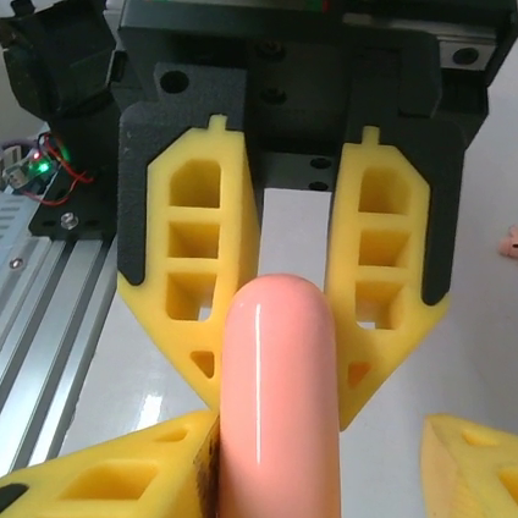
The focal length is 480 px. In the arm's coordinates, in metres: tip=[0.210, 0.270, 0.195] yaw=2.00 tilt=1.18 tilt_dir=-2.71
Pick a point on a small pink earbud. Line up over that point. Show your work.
Small pink earbud: at (513, 243)
Where the gripper would land: (326, 435)
Offset right in the image ≈ 0.142 m
Offset up in the image ≈ 0.211 m
Image right, in the arm's axes = (cos(yaw), sin(yaw)) = (cos(2.00), sin(2.00)) = (-0.416, 0.909)
Image up, in the arm's axes = (-sin(yaw), cos(yaw)) = (-0.909, -0.416)
Move = offset right × image right + offset up × image up = 0.142 × (-0.416, 0.909) + 0.211 × (-0.909, -0.416) = (-0.251, 0.041) m
Target = tip + move = (0.210, 0.270) + (-0.251, 0.041) = (-0.041, 0.311) m
Distance to move = √((-0.251)² + 0.041²) = 0.254 m
Lined up to begin with (within 0.02 m)? 0.254 ≥ 0.02, so no
